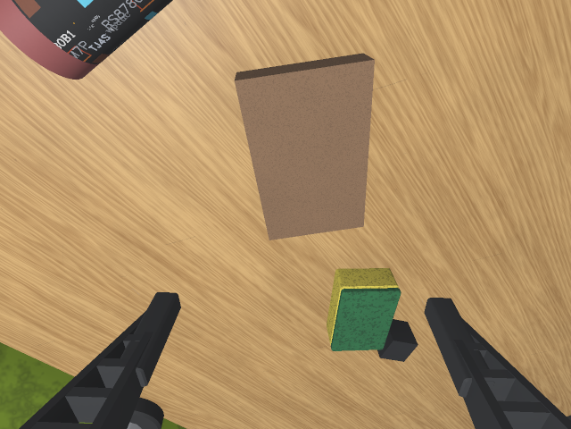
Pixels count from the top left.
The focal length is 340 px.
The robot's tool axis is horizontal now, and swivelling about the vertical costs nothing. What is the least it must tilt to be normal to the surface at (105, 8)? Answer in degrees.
Approx. 56°.

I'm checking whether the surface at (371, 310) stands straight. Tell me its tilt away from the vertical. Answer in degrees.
Approx. 90°.

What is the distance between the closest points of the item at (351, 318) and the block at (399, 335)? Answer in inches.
Approx. 0.3 inches.

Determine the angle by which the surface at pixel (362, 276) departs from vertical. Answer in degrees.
Approx. 0°.

